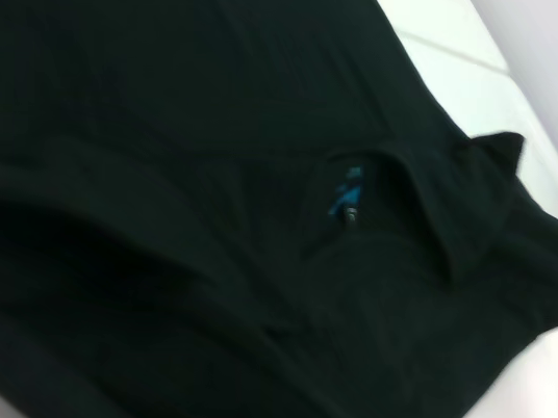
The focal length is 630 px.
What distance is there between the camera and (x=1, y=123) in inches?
9.04

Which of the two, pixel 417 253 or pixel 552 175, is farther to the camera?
pixel 552 175

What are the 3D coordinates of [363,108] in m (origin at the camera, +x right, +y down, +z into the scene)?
(0.061, -0.072, 0.458)

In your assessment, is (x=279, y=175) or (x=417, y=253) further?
(x=417, y=253)

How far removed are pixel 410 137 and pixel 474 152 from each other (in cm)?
8.2

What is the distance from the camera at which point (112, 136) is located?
0.27 m

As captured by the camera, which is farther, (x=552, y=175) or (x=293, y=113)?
(x=552, y=175)

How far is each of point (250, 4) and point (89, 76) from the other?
6.55 inches

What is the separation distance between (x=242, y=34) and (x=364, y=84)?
0.429 feet

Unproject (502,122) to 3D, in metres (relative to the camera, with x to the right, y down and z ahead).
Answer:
(0.247, -0.097, 0.723)

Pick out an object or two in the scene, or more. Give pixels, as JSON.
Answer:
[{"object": "black shirt", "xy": [188, 173]}]

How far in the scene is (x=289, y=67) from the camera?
406 mm

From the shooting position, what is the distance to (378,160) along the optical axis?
0.42 m

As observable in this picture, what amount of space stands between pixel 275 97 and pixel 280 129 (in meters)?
0.03

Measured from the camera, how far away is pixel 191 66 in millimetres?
330

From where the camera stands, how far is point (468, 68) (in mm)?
731

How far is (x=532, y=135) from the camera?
79.7 cm

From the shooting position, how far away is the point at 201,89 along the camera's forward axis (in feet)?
1.07
